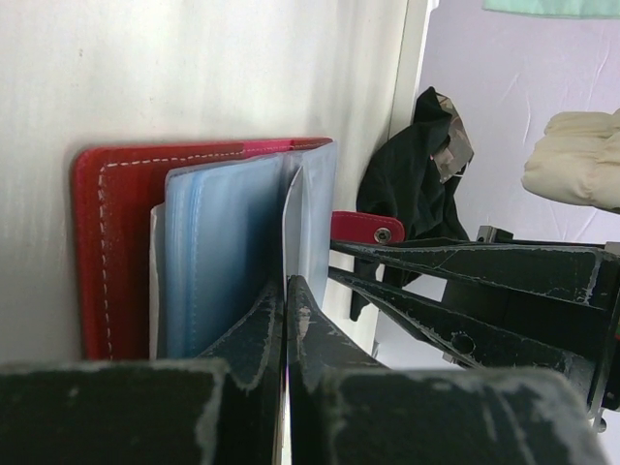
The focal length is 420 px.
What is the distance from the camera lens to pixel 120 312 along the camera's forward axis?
3.22 inches

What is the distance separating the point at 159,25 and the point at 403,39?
1.234 ft

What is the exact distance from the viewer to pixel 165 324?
0.089 m

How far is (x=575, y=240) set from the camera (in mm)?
589

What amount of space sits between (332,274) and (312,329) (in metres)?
0.122

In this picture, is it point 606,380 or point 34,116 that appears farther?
point 606,380

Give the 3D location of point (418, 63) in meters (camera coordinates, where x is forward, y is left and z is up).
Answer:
(0.414, -0.105, 0.166)

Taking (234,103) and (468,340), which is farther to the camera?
(468,340)

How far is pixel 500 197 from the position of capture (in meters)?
0.615

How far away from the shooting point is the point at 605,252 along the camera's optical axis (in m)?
0.160

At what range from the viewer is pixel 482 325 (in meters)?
0.178

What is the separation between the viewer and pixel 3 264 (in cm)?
6.1

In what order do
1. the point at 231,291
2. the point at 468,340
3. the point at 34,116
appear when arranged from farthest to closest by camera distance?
the point at 468,340 → the point at 231,291 → the point at 34,116

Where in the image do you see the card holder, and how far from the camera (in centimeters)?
(110, 223), 7.7 centimeters

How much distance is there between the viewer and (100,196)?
74mm

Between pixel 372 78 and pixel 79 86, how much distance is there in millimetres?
270

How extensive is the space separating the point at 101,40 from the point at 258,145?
6.5 cm

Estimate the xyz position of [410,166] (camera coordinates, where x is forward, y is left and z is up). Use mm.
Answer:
(381, -89, 60)
